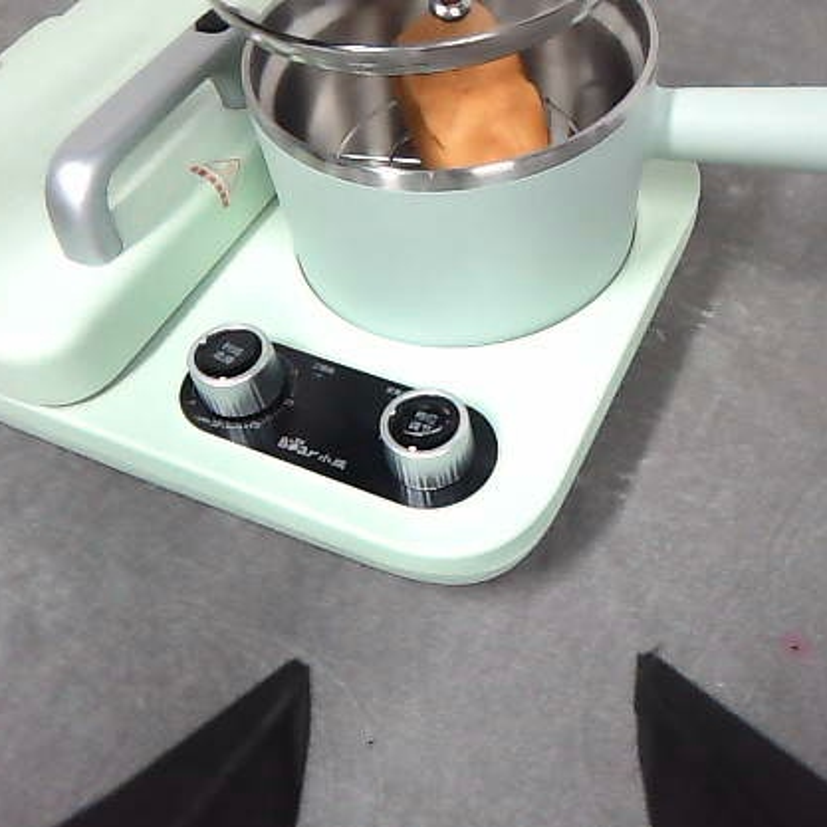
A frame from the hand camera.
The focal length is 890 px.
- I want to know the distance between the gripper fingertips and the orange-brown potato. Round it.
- I'd put it at 26 cm.
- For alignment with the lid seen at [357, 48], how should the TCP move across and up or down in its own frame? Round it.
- It's 4 cm to the left and 10 cm up in the gripper's frame.
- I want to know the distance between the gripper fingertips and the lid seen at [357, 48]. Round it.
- I'd put it at 25 cm.
